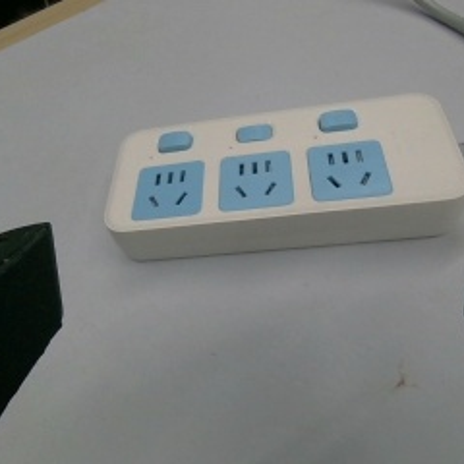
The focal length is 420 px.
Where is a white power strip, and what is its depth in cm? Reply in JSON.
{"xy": [345, 173], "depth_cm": 19.1}
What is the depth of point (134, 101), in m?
0.303
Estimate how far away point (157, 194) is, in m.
0.204
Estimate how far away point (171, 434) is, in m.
0.169
